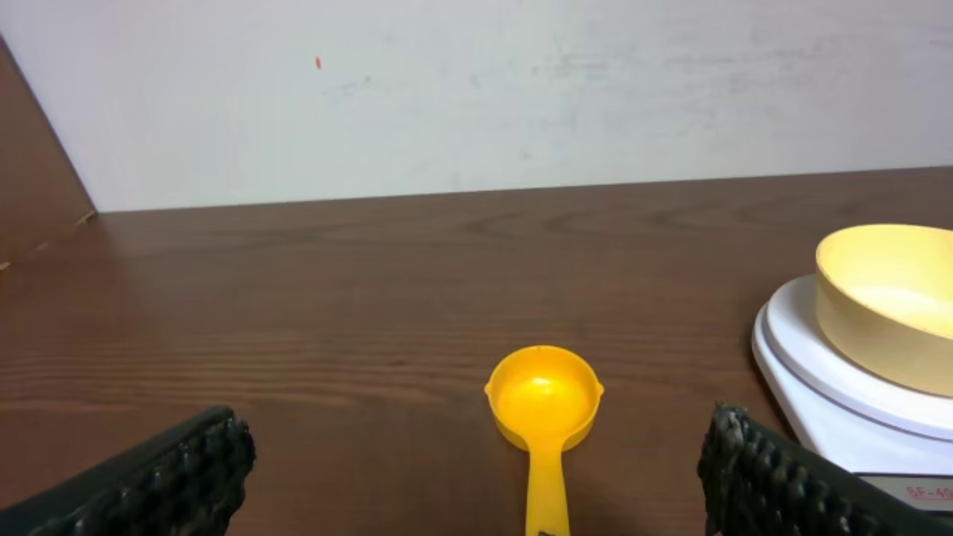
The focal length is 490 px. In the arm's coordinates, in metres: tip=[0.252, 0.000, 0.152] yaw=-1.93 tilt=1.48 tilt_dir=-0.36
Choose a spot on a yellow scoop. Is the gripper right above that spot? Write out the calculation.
Yellow scoop: at (544, 389)
Where the gripper would land: below the image
Error right in the image ≈ 0.031 m
Error up in the image ≈ 0.161 m
Image right, in the arm's axes = (cos(yaw), sin(yaw)) = (cos(-1.93), sin(-1.93)) = (-0.352, -0.936)
Image up, in the arm's axes = (-sin(yaw), cos(yaw)) = (0.936, -0.352)
Move = error right × image right + error up × image up = 0.031 × (-0.352, -0.936) + 0.161 × (0.936, -0.352) = (0.140, -0.086) m
Goal = tip + move = (0.252, 0.000) + (0.140, -0.086) = (0.392, -0.086) m
Distance to move = √(0.140² + (-0.086)²) = 0.164 m
Lined up (within 0.02 m)? 0.164 ≥ 0.02, so no
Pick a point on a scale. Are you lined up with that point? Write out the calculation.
Scale: at (874, 425)
Where the gripper would land: below the image
Error right in the image ≈ 0.199 m
Error up in the image ≈ 0.109 m
Image right, in the arm's axes = (cos(yaw), sin(yaw)) = (cos(-1.93), sin(-1.93)) = (-0.352, -0.936)
Image up, in the arm's axes = (-sin(yaw), cos(yaw)) = (0.936, -0.352)
Move = error right × image right + error up × image up = 0.199 × (-0.352, -0.936) + 0.109 × (0.936, -0.352) = (0.032, -0.225) m
Goal = tip + move = (0.252, 0.000) + (0.032, -0.225) = (0.284, -0.225) m
Distance to move = √(0.032² + (-0.225)²) = 0.227 m
Lined up (within 0.02 m)? 0.227 ≥ 0.02, so no
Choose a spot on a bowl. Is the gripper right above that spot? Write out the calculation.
Bowl: at (885, 262)
Where the gripper would land: below the image
Error right in the image ≈ 0.252 m
Error up in the image ≈ 0.197 m
Image right, in the arm's axes = (cos(yaw), sin(yaw)) = (cos(-1.93), sin(-1.93)) = (-0.352, -0.936)
Image up, in the arm's axes = (-sin(yaw), cos(yaw)) = (0.936, -0.352)
Move = error right × image right + error up × image up = 0.252 × (-0.352, -0.936) + 0.197 × (0.936, -0.352) = (0.096, -0.305) m
Goal = tip + move = (0.252, 0.000) + (0.096, -0.305) = (0.348, -0.305) m
Distance to move = √(0.096² + (-0.305)²) = 0.320 m
Lined up (within 0.02 m)? 0.320 ≥ 0.02, so no
